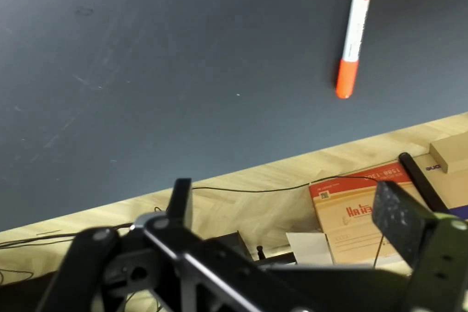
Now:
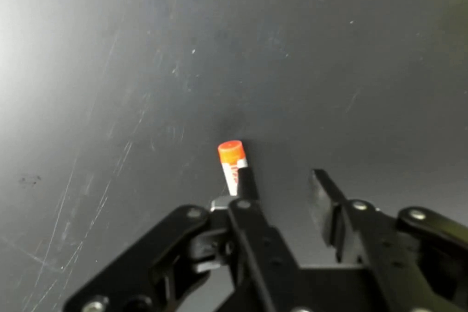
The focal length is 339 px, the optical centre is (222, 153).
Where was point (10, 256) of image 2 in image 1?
[58, 77]
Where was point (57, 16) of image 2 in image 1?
out of view
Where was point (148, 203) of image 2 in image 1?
[176, 36]
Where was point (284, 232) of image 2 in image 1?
[264, 61]
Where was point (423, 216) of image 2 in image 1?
on the gripper
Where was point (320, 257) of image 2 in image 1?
[283, 80]
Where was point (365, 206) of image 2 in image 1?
on the gripper
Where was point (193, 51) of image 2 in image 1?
out of view
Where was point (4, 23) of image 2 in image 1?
out of view
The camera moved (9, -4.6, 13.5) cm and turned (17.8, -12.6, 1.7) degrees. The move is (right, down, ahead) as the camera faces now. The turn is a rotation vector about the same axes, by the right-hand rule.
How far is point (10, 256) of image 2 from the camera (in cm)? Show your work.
Same point in image 1: (58, 77)
Lens distortion: small
Without the rotation = (58, 77) rotated by (-17.8, 12.6, -1.7) degrees = (144, 189)
Shift in x = 144 - 10 = 134 px
Pixels from centre = 144 - 222 = -78 px
Depth = (focal length * move right - pixels from centre * move ahead) / shift = (339 * 9 - (-78) * 13.5) / 134 = (3051 - (-1053)) / 134 = 4104 / 134 = 30.6 cm
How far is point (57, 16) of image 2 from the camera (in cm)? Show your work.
Same point in image 1: out of view, so can't triangulate
Estimated depth: about 21.4 cm
